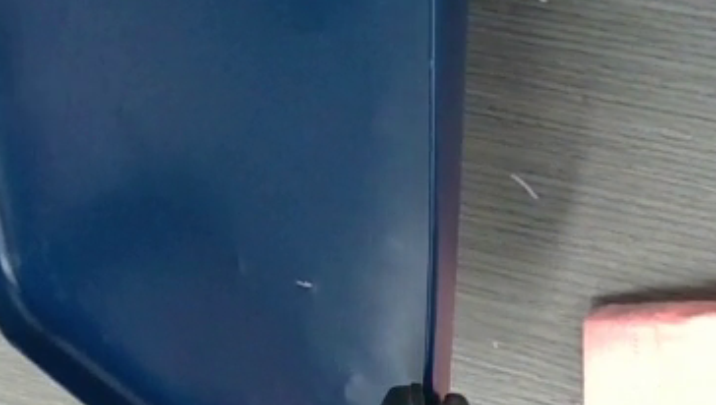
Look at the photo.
Q1. What's the distance to the spot at (274, 366) from the camera position?
A1. Roughly 0.179 m

Q2. For the spot at (646, 168) and the spot at (321, 148), which is farther from the camera?
A2. The spot at (646, 168)

Q3. Pick the nearer of the spot at (117, 113) and the spot at (63, 213).
A3. The spot at (117, 113)

